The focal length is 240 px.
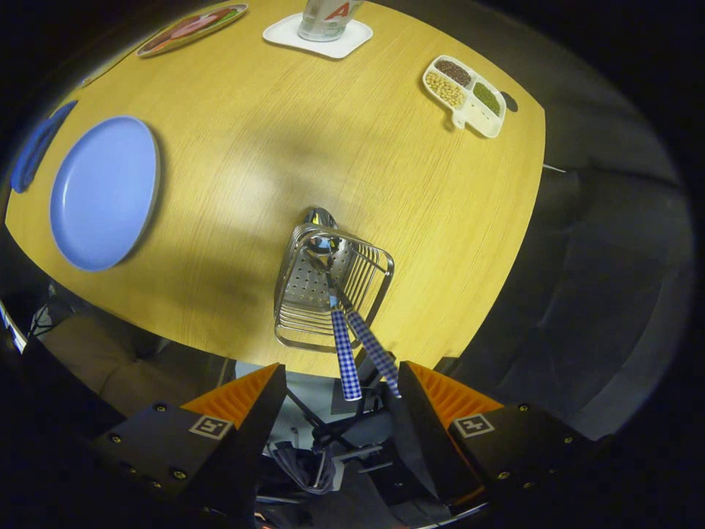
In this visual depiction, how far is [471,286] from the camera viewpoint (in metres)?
0.336

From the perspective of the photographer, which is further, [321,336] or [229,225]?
[321,336]

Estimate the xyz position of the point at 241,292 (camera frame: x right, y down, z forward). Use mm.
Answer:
(-123, 34, 246)

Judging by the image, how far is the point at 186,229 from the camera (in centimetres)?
21.0

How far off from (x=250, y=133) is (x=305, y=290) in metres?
0.212

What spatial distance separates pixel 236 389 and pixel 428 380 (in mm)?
102

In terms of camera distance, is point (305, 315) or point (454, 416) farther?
point (305, 315)

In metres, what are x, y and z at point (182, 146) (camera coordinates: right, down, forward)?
(-0.183, -0.151, 0.182)

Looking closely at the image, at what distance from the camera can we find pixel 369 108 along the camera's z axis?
22.9 centimetres

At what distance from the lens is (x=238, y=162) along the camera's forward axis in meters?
0.209

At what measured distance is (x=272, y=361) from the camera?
282 millimetres

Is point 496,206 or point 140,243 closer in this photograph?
point 140,243

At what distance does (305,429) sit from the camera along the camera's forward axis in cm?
109.1

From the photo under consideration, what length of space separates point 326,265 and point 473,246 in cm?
21.3

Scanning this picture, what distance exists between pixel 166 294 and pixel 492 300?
482 millimetres

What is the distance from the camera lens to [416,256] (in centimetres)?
29.4

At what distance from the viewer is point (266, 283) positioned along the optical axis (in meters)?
0.252

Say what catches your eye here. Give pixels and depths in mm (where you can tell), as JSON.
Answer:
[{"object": "wooden table", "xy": [281, 140], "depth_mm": 216}, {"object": "wire cutlery holder", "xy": [330, 291]}, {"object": "patterned plate", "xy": [192, 28]}, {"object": "white coaster", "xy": [335, 48]}, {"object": "blue plate", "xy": [104, 193]}]
